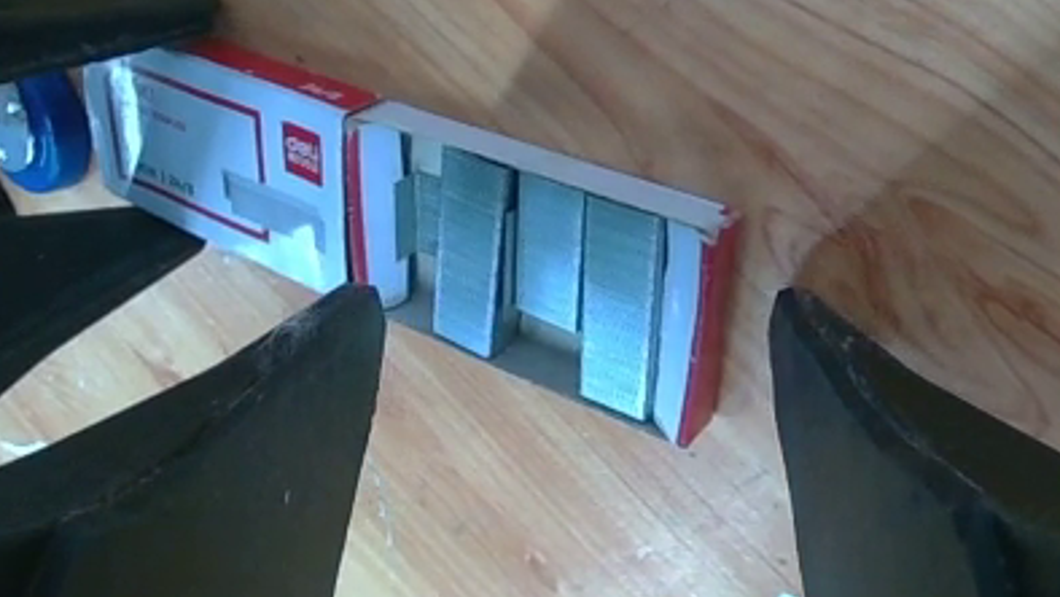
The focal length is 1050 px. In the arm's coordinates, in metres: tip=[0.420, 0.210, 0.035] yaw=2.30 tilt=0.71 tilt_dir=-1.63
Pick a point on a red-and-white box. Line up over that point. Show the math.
Red-and-white box: pixel (278, 160)
Where the gripper would land: (614, 284)
Gap right in the image ≈ -0.068 m
Gap up in the image ≈ 0.007 m
Image right, in the arm's axes = (cos(yaw), sin(yaw)) = (cos(2.30), sin(2.30)) = (-0.666, 0.746)
Image up, in the arm's axes = (-sin(yaw), cos(yaw)) = (-0.746, -0.666)
Move = gap right × image right + gap up × image up = -0.068 × (-0.666, 0.746) + 0.007 × (-0.746, -0.666) = (0.040, -0.055) m
New position = tip + move = (0.420, 0.210) + (0.040, -0.055) = (0.460, 0.155) m
Length of the move = √(0.040² + (-0.055)²) = 0.068 m
Already lined up (within 0.02 m)? 0.068 ≥ 0.02, so no
